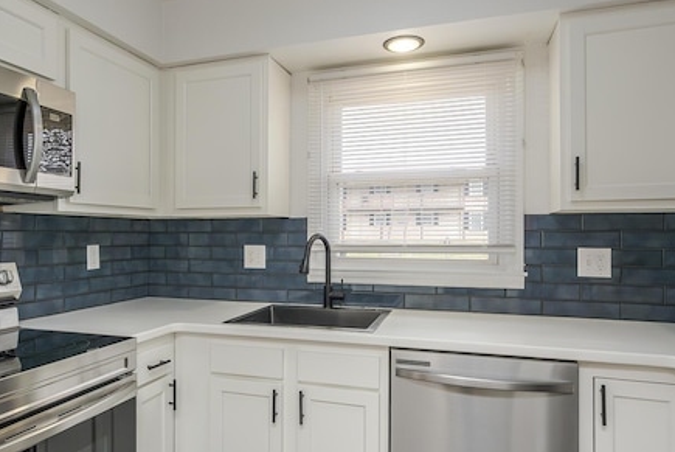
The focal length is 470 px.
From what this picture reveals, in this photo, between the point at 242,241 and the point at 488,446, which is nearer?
the point at 488,446

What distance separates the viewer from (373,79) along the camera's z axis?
2.44 m

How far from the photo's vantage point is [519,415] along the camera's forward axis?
159 cm

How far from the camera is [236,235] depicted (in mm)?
2589

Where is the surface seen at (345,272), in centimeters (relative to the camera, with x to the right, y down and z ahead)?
(4, 25, 245)

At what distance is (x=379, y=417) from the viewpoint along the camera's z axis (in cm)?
172

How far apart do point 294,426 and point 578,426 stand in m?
0.99

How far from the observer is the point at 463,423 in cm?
163

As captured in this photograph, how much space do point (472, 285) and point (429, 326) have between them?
18.3 inches

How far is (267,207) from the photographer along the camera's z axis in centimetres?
224

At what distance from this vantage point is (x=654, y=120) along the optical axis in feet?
5.93

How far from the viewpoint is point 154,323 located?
74.5 inches

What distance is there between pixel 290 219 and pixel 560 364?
1460 millimetres

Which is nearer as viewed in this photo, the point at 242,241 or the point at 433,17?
the point at 433,17

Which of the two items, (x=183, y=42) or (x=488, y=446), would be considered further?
(x=183, y=42)

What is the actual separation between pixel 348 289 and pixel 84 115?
144 centimetres

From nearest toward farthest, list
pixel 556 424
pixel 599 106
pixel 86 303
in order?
1. pixel 556 424
2. pixel 599 106
3. pixel 86 303

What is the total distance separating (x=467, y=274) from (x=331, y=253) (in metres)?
0.68

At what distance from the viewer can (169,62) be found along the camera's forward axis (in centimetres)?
234

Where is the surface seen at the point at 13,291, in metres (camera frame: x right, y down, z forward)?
(-1.24, 0.25, 1.73)

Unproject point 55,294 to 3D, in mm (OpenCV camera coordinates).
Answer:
(-1304, 317, 2097)

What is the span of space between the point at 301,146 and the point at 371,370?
129 centimetres

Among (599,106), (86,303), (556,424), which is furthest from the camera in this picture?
(86,303)
